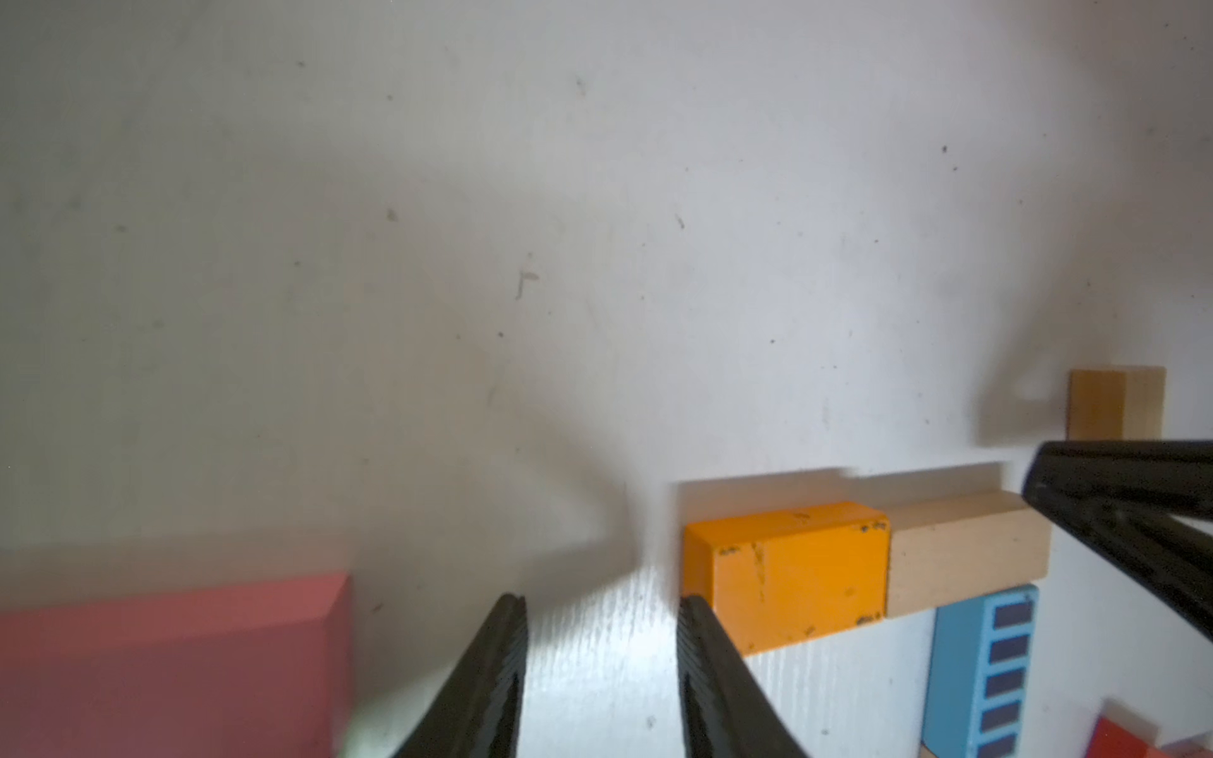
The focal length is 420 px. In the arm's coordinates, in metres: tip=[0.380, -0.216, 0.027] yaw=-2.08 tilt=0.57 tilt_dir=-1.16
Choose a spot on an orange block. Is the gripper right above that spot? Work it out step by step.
Orange block: at (793, 578)
Going straight down, the gripper lands at: (590, 593)
Offset right in the picture ≈ 0.049 m
Offset up in the picture ≈ 0.003 m
Picture right, in the arm's axes = (cos(yaw), sin(yaw)) = (cos(-2.08), sin(-2.08)) = (-0.487, -0.873)
Picture up, in the arm's axes = (-sin(yaw), cos(yaw)) = (0.873, -0.487)
Move = offset right × picture right + offset up × picture up = 0.049 × (-0.487, -0.873) + 0.003 × (0.873, -0.487) = (-0.021, -0.044) m
Goal = tip + move = (0.380, -0.216) + (-0.021, -0.044) = (0.359, -0.260) m
Length of the move = √((-0.021)² + (-0.044)²) = 0.049 m
Lined up (within 0.02 m)? 0.049 ≥ 0.02, so no
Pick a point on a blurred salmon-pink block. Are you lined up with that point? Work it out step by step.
Blurred salmon-pink block: at (170, 664)
Going straight down, the gripper lands at: (590, 593)
Offset right in the picture ≈ -0.075 m
Offset up in the picture ≈ 0.009 m (as if seen from straight overhead; perspective puts the point's pixel below the landing spot)
Picture right, in the arm's axes = (cos(yaw), sin(yaw)) = (cos(-2.08), sin(-2.08)) = (-0.487, -0.873)
Picture up, in the arm's axes = (-sin(yaw), cos(yaw)) = (0.873, -0.487)
Move = offset right × picture right + offset up × picture up = -0.075 × (-0.487, -0.873) + 0.009 × (0.873, -0.487) = (0.044, 0.061) m
Goal = tip + move = (0.380, -0.216) + (0.044, 0.061) = (0.424, -0.155) m
Length of the move = √(0.044² + 0.061²) = 0.075 m
Lined up (within 0.02 m)? 0.075 ≥ 0.02, so no
